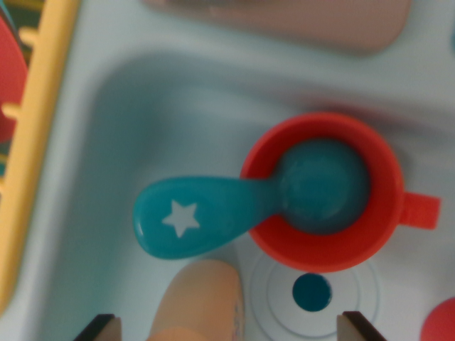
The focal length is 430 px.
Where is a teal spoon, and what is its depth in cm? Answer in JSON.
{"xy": [213, 217], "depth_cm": 14.4}
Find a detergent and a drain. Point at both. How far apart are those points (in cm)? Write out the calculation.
Detergent: pixel (200, 302), depth ≈ 15.1 cm
Drain: pixel (312, 292), depth ≈ 20.3 cm
Difference across the image ≈ 5.0 cm
Depth difference = 20.3 − 15.1 = 5.2 cm
Distance = √(difference across the image² + depth difference²) = √(5.0² + 5.2²) = 7.2 cm
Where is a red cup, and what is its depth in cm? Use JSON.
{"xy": [384, 192], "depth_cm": 16.4}
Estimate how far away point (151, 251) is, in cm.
14.2
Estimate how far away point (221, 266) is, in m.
0.189
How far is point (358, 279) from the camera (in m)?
0.200
